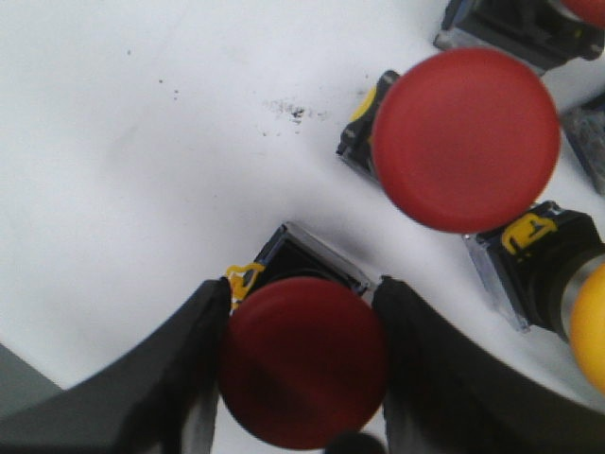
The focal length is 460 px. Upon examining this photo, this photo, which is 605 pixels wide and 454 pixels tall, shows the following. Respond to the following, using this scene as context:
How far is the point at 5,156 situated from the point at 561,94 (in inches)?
7.97

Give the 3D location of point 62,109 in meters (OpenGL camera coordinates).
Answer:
(-0.087, 0.035, -0.169)

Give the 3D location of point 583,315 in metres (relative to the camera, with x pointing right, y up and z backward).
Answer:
(0.061, -0.023, -0.102)

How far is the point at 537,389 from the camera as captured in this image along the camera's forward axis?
0.224 feet

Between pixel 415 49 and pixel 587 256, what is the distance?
0.09 metres

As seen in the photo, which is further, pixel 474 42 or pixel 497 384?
pixel 474 42

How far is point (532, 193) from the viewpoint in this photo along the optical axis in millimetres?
98

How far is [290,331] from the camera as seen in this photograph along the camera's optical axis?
0.10m

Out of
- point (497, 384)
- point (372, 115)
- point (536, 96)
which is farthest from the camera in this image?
point (372, 115)

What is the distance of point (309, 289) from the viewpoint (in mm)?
101

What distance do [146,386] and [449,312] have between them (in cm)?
13.7

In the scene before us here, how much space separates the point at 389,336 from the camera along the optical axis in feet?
0.33

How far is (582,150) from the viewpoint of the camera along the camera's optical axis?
166 mm

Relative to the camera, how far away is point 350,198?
0.17 m

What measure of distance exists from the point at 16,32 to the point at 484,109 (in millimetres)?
161

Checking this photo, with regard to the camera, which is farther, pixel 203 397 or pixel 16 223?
pixel 16 223

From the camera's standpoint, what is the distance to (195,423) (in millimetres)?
79
